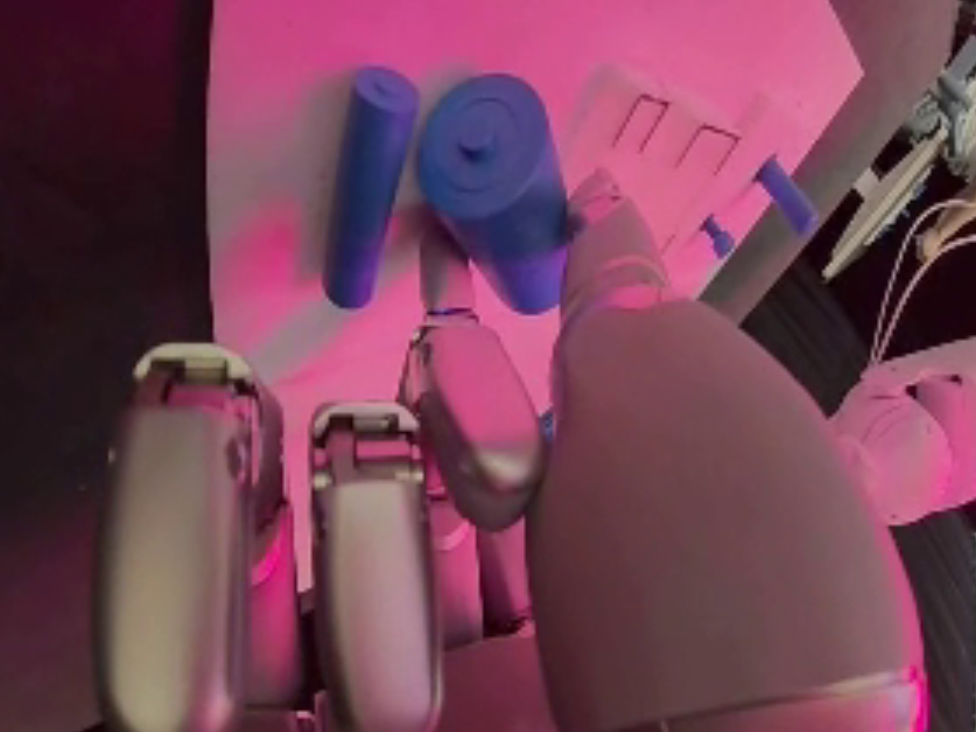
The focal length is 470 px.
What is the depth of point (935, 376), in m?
0.323
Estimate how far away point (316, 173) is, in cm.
9.8
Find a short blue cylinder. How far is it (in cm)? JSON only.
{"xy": [383, 110], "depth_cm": 8.4}
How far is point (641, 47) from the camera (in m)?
0.137
